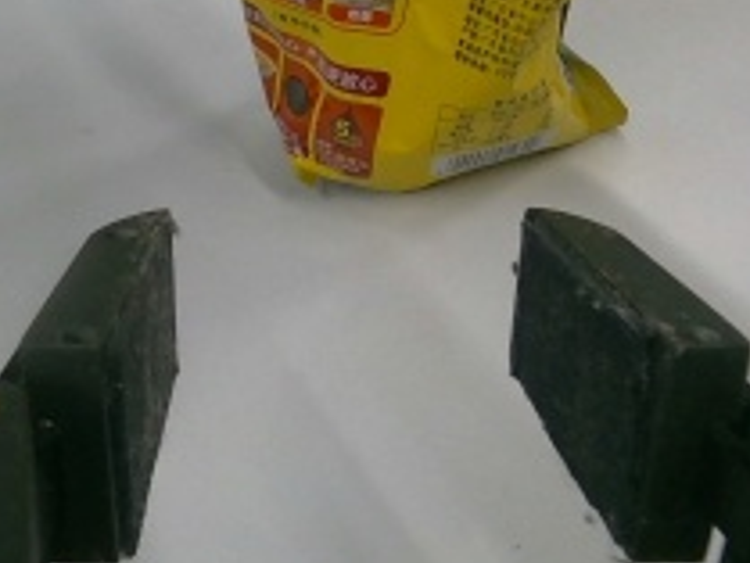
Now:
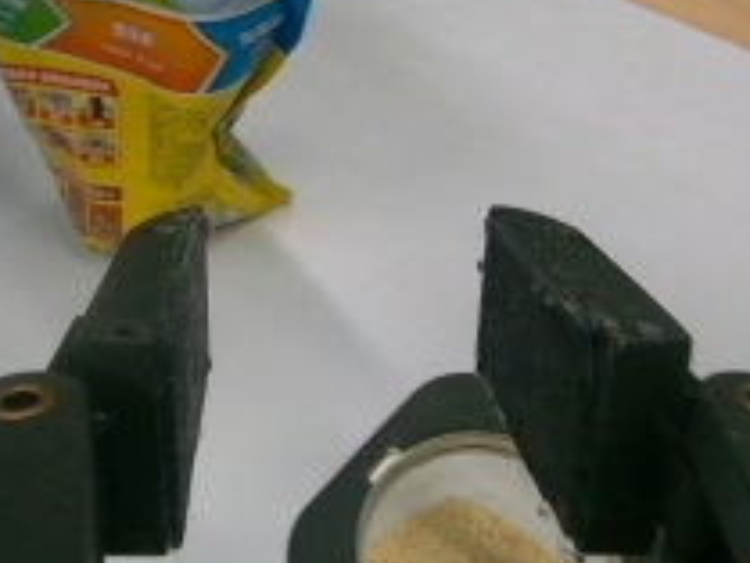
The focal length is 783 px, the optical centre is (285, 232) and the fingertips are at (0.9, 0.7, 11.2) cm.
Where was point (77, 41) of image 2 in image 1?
out of view
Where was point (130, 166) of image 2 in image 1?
[420, 33]
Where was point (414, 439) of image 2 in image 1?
out of view
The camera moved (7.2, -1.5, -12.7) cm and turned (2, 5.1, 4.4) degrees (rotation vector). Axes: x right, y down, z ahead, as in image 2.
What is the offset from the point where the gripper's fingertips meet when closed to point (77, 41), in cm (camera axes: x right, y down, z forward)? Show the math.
Match in image 1: out of view, so can't triangulate
Depth ≈ 28.2 cm
Right of the camera = (x − centre x) × depth ÷ focal length = (77 − 285) × 28.2 ÷ 783 = -7.5 cm
Down from the camera = (y − centre y) × depth ÷ focal length = (41 − 232) × 28.2 ÷ 783 = -6.9 cm
From the fingertips = (right, down, depth) − fingertips = (-7.5, -6.9, 28.2) − (0.9, 0.7, 11.2) = (-8.4, -7.6, 17.0) cm
Is that point where the fingertips would close? no
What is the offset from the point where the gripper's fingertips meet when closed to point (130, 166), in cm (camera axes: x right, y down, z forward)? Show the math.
Match in image 1: (420, 33)
Lens distortion: small
Without the rotation = (420, 33) rotated by (-2, -5.1, -4.4) degrees = (334, 57)
Disparity in x = 334 − 130 = 204 px
Pixels from centre = 334 − 285 = 49 px
Depth = (focal length × move right − pixels from centre × move ahead) ÷ disparity = (783 × 7.2 − 49 × (-12.7)) ÷ 204 = (5637.6 − (-622.3)) ÷ 204 = 6259.9 ÷ 204 = 30.7 cm
Right of the camera = (x − centre x) × depth ÷ focal length = (130 − 285) × 30.7 ÷ 783 = -6.1 cm
Down from the camera = (y − centre y) × depth ÷ focal length = (166 − 232) × 30.7 ÷ 783 = -2.6 cm
From the fingertips = (right, down, depth) − fingertips = (-6.1, -2.6, 30.7) − (0.9, 0.7, 11.2) = (-7.0, -3.3, 19.5) cm
Is that point where the fingertips would close? no
